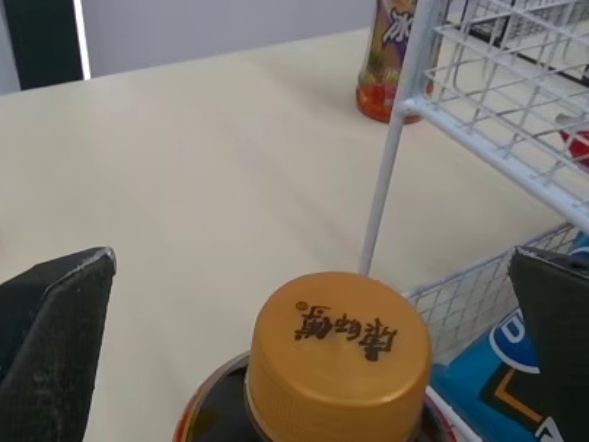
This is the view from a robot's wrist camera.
Can you tell me whether the point at <286, 231> or the point at <271, 396> is closer to the camera?
The point at <271, 396>.
So which is further, the point at <343, 79> or the point at <311, 346>?
The point at <343, 79>.
Estimate depth: the point at <416, 45>. Give it in inches.
~6.3 inches.
